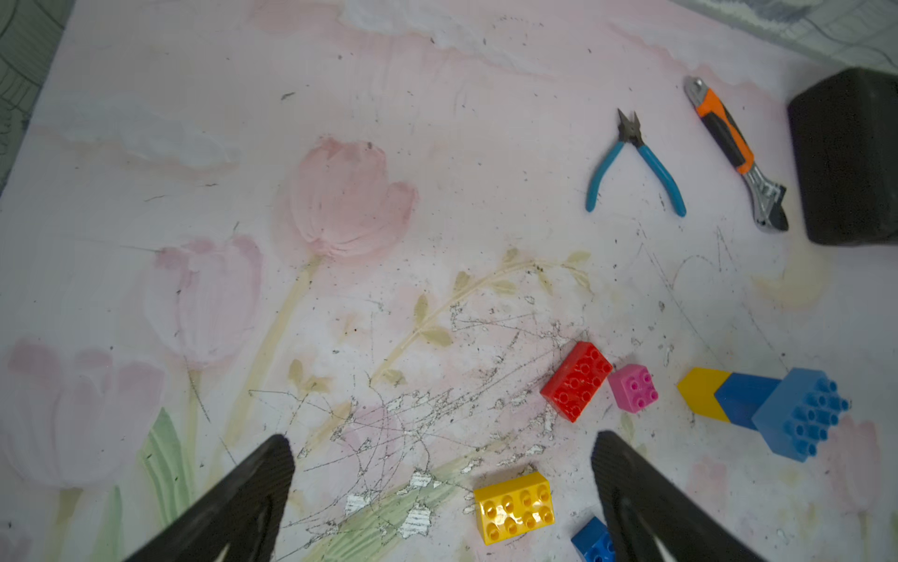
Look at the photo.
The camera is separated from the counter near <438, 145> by 0.309 m.
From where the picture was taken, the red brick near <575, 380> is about 0.283 m away.
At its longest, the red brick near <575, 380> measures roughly 0.064 m.
